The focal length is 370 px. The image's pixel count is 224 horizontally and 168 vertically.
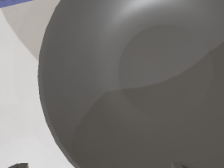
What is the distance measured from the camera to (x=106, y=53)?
30.0cm

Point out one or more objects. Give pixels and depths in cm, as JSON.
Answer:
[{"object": "bowl", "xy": [175, 68], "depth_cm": 30.2}]

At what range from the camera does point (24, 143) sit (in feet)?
1.037

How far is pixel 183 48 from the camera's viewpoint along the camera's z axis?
0.982 ft

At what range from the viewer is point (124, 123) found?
30.4 cm

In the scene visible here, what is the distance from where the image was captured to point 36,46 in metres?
0.306

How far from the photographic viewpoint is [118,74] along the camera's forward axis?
30.3 cm

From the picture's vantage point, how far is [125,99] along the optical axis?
0.305 meters

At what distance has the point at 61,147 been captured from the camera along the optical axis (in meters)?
0.259
